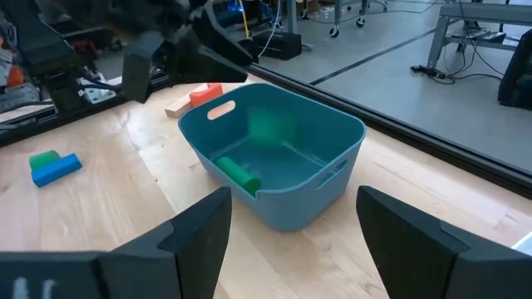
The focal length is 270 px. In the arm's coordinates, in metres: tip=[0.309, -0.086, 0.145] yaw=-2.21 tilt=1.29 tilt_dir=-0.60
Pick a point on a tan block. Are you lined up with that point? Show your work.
Tan block: at (177, 105)
Going straight down, the gripper lands: below the picture
Offset right in the picture ≈ -0.197 m
Offset up in the picture ≈ 0.373 m
Picture right, in the arm's axes = (cos(yaw), sin(yaw)) = (cos(-2.21), sin(-2.21)) = (-0.597, -0.803)
Picture up, in the arm's axes = (-sin(yaw), cos(yaw)) = (0.803, -0.597)
Move = offset right × picture right + offset up × picture up = -0.197 × (-0.597, -0.803) + 0.373 × (0.803, -0.597) = (0.417, -0.064) m
Goal = tip + move = (0.309, -0.086) + (0.417, -0.064) = (0.726, -0.150) m
Length of the move = √(0.417² + (-0.064)²) = 0.422 m
Lined up (within 0.02 m)? 0.422 ≥ 0.02, so no
